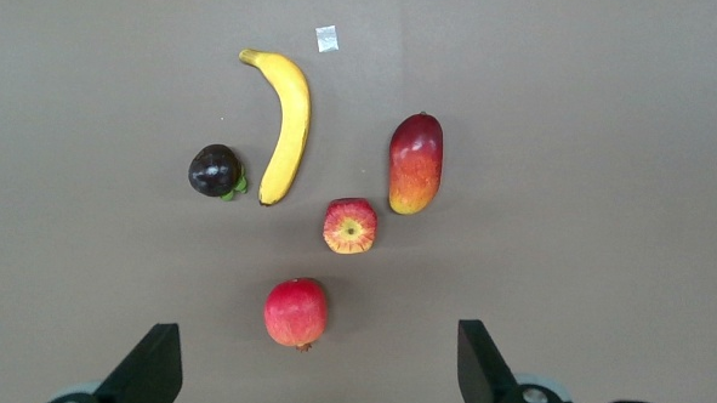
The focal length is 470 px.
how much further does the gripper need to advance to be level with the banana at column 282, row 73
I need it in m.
0.402 m.
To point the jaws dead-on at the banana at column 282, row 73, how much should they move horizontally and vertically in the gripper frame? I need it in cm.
7.3 cm left and 12.3 cm up.
